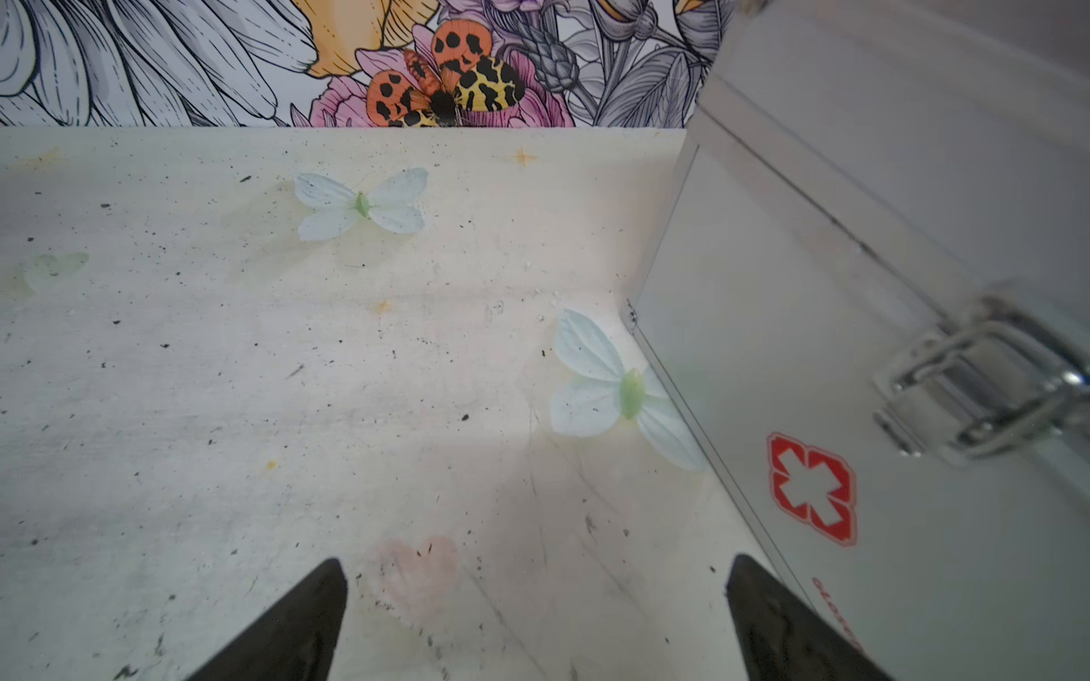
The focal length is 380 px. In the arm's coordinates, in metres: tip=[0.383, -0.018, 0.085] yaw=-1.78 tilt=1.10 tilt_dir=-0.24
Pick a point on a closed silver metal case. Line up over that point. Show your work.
Closed silver metal case: at (885, 353)
Going straight down, the gripper lands at: (526, 606)
Offset right in the image: about 0.097 m
Offset up in the image: about 0.049 m
Image right, in the arm's axes = (cos(yaw), sin(yaw)) = (cos(-1.78), sin(-1.78)) = (-0.208, -0.978)
Image up, in the arm's axes = (-sin(yaw), cos(yaw)) = (0.978, -0.208)
Move = offset right * image right + offset up * image up = 0.097 * (-0.208, -0.978) + 0.049 * (0.978, -0.208) = (0.028, -0.105) m
New position = tip + move = (0.383, -0.018) + (0.028, -0.105) = (0.411, -0.123) m
Length of the move = sqrt(0.028^2 + (-0.105)^2) = 0.109 m
Lined up to begin with (within 0.02 m)? 0.109 >= 0.02, so no
